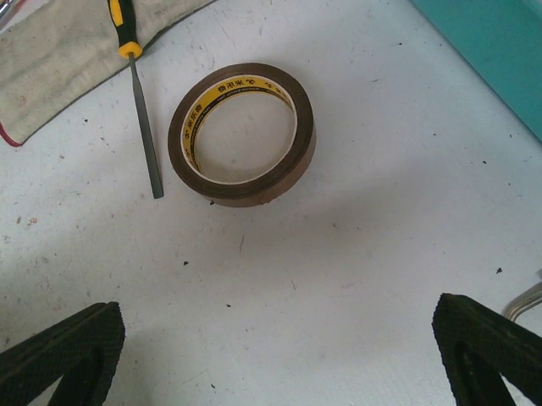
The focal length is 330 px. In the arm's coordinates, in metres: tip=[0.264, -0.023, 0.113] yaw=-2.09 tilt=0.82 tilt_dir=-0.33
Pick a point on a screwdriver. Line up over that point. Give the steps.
Screwdriver: pixel (127, 27)
Going straight down, the gripper lands at: (309, 314)
Offset right in the picture ≈ -0.125 m
Offset up in the picture ≈ 0.205 m
Picture right, in the arm's axes = (cos(yaw), sin(yaw)) = (cos(-2.09), sin(-2.09)) = (-0.496, -0.868)
Picture up, in the arm's axes = (-sin(yaw), cos(yaw)) = (0.868, -0.496)
Move = offset right × picture right + offset up × picture up = -0.125 × (-0.496, -0.868) + 0.205 × (0.868, -0.496) = (0.240, 0.007) m
New position = tip + move = (0.264, -0.023) + (0.240, 0.007) = (0.504, -0.016) m
Distance to move = √(0.240² + 0.007²) = 0.240 m
Lined up before moving (within 0.02 m)? 0.240 ≥ 0.02, so no
